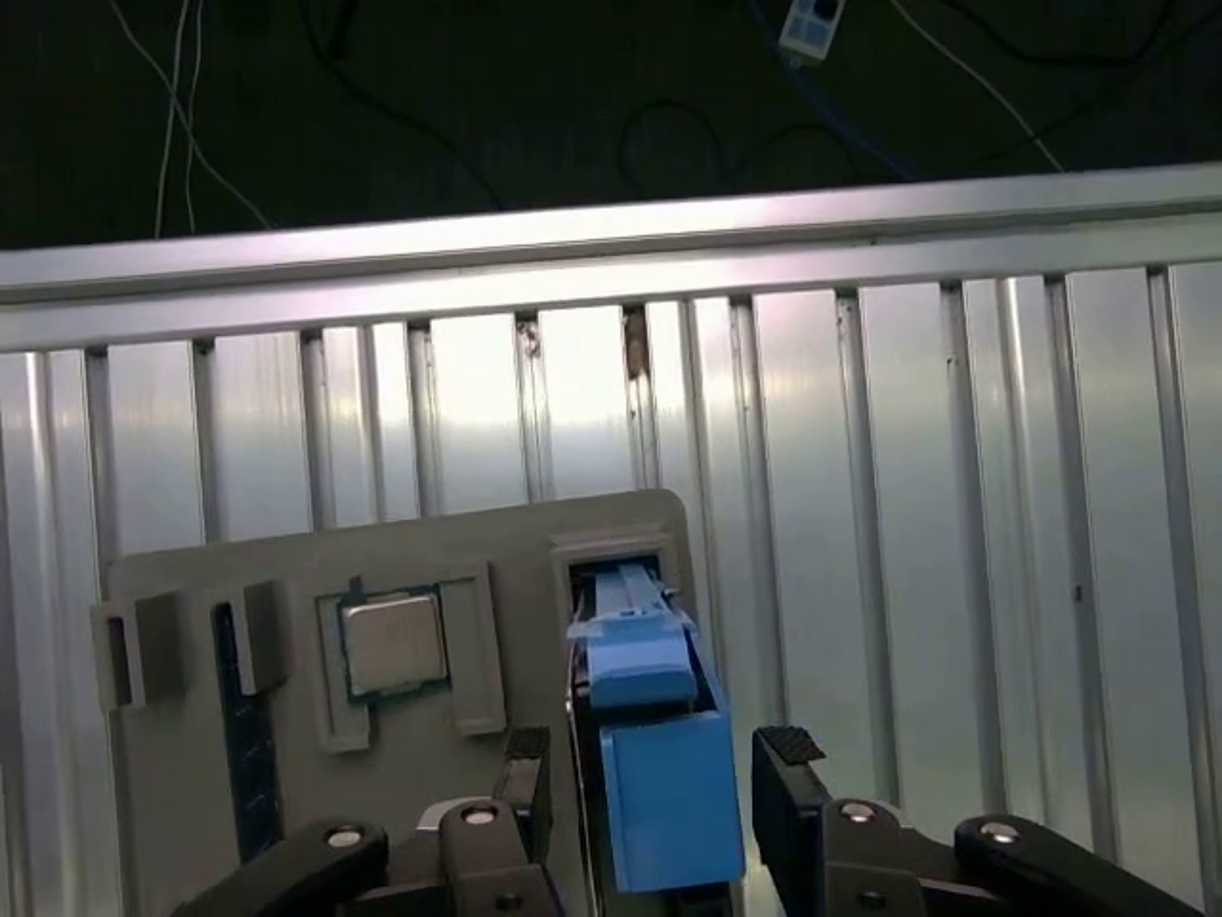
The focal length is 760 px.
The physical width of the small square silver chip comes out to 3.2cm.
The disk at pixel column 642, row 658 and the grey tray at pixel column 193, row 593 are 21.2cm apart.
